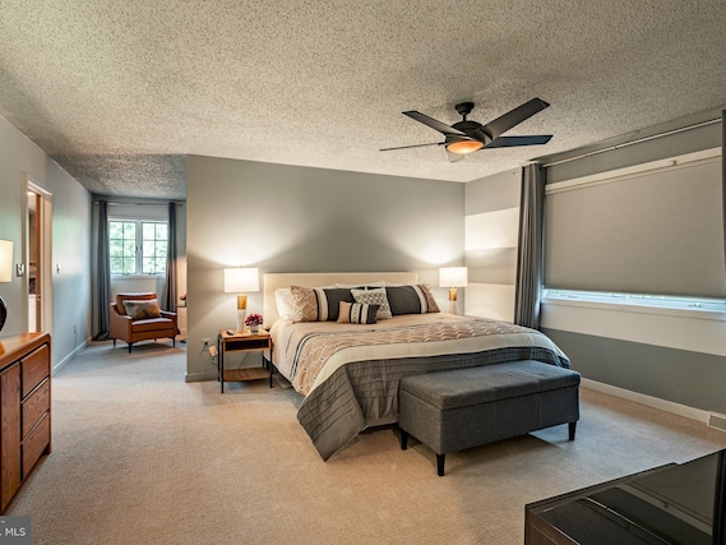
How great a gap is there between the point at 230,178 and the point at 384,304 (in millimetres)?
2330

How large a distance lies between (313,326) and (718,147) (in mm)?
3800

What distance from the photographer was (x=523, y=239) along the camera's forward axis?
16.2 feet

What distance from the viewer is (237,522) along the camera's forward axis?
2.02m

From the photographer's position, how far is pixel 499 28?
218cm

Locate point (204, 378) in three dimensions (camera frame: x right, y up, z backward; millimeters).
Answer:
(-1823, -1216, -4535)

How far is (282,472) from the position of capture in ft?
8.28

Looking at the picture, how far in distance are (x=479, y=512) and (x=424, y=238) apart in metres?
4.13

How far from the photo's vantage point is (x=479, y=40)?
2291 millimetres

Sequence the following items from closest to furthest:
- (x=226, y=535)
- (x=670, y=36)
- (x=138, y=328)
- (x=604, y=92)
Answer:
(x=226, y=535)
(x=670, y=36)
(x=604, y=92)
(x=138, y=328)

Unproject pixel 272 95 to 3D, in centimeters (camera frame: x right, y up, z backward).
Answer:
(-68, 133, -297)

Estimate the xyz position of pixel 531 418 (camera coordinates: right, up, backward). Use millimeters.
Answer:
(1172, -1014, -2826)

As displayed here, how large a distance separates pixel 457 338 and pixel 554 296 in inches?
86.1

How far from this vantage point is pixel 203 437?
3.02m

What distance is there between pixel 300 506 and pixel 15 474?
158 centimetres

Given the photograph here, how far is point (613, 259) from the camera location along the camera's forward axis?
13.6ft

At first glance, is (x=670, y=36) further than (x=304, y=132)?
No

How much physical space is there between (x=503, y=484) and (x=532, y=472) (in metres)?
0.27

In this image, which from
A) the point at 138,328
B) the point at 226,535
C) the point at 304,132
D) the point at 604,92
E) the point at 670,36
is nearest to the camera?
the point at 226,535

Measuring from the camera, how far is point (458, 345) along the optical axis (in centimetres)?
321

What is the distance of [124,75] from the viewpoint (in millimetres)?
2636

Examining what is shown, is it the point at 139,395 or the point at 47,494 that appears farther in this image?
the point at 139,395

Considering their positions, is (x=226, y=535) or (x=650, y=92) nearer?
(x=226, y=535)
